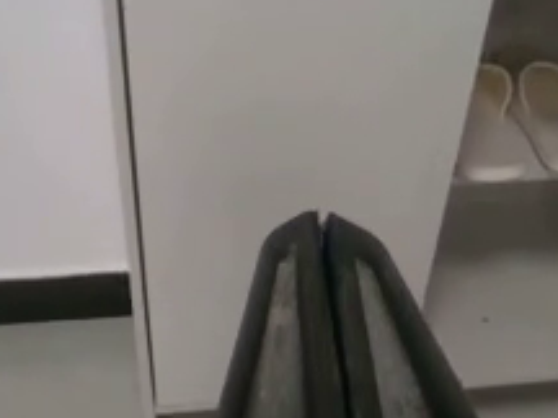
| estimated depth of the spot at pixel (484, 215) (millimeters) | 1100 |
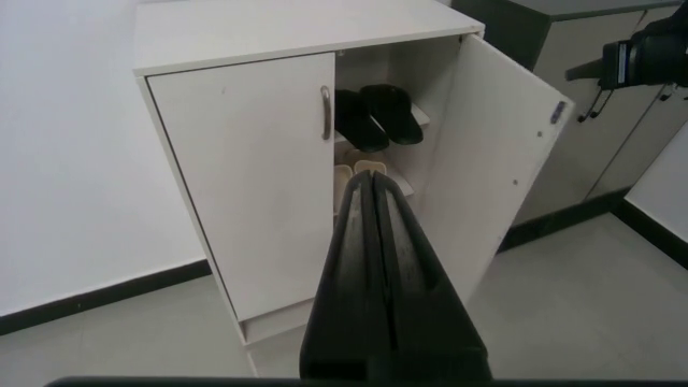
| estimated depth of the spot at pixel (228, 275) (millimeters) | 738 |
